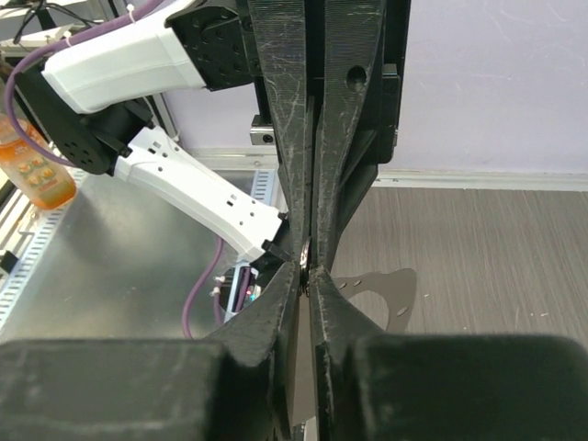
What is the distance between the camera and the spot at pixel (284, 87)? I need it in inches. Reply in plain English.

The estimated depth of the spot at pixel (284, 87) from the camera is 6.1 in.

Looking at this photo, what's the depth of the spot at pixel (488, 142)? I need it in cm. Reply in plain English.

In this image, the depth of the spot at pixel (488, 142) is roughly 73.1 cm.

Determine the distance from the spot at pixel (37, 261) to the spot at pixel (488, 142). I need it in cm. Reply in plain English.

A straight line from the spot at pixel (37, 261) to the spot at pixel (488, 142) would be 82.6 cm long.

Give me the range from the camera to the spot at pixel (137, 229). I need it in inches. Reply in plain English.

The camera is separated from the spot at pixel (137, 229) by 27.8 in.

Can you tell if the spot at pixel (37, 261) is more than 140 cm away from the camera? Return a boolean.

False

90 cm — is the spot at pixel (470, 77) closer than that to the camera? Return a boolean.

True

